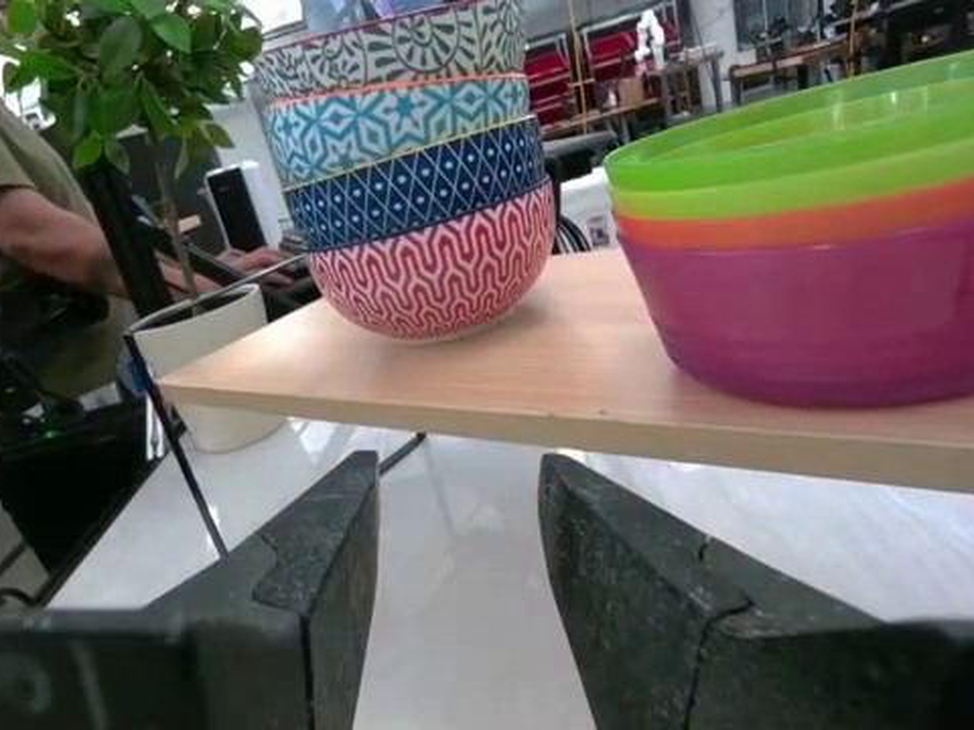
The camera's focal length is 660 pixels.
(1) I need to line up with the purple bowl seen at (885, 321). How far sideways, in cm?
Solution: right: 10.7 cm
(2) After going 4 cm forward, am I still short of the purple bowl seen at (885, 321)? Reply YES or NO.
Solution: YES
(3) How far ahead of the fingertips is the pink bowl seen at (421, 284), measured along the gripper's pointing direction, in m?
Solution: 0.178 m
